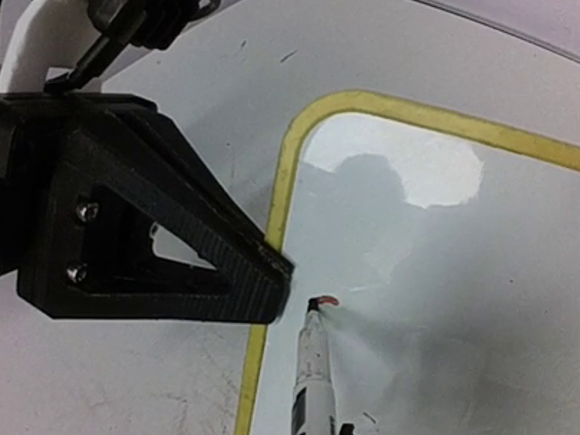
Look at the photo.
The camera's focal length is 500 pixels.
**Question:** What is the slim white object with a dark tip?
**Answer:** It is a marker pen.

**Question:** Checking: how far is pixel x=193, y=316 from my camera right now (mm)?
**Answer:** approx. 147 millimetres

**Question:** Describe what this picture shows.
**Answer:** A black gripper finger and a white marker are over a glossy white board with a yellow border, where there is a small reddish mark by the marker's tip.

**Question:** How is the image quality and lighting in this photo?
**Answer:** The photo is a bit soft and grainy, with a bright glare reflecting off the glossy surface.

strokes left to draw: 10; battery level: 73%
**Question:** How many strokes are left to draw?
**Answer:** There are 10 strokes left to draw.

**Question:** the depth at the white marker seen at x=310, y=385 (mm)?
**Answer:** approx. 103 millimetres

